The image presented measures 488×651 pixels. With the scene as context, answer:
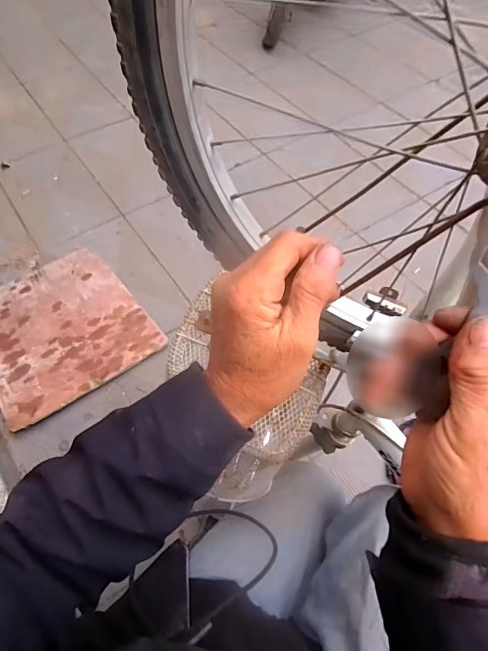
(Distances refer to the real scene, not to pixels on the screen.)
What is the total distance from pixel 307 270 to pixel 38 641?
0.275 metres

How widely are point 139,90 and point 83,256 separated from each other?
39.76 inches

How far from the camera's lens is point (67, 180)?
1416 millimetres

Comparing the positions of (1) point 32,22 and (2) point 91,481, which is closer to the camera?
(2) point 91,481

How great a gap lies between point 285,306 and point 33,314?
1025mm

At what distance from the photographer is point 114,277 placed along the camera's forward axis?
3.802ft

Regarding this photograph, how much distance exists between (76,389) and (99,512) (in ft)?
2.558

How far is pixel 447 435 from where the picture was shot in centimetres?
20.8

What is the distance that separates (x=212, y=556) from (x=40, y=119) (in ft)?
5.562

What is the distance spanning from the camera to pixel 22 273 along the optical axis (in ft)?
3.846

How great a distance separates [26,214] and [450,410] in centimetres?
143.8

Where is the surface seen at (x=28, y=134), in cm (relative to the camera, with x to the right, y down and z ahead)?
(-80.5, -69.9, 149.6)

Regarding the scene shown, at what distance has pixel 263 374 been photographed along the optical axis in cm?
23.3

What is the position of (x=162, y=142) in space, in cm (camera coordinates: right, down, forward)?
(-6.1, -13.1, 30.2)

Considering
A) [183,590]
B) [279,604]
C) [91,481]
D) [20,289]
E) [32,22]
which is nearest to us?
[91,481]

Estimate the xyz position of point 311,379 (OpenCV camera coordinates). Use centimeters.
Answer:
(7.3, 6.3, 44.5)

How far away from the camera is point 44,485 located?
0.267 metres

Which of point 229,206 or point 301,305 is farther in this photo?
point 229,206

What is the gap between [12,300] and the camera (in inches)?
42.34

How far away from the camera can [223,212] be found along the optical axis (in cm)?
34.1

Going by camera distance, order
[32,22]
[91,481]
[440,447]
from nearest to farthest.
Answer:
[440,447] < [91,481] < [32,22]

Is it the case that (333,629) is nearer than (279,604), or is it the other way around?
(333,629)

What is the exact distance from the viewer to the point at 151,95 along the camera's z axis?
0.278 m
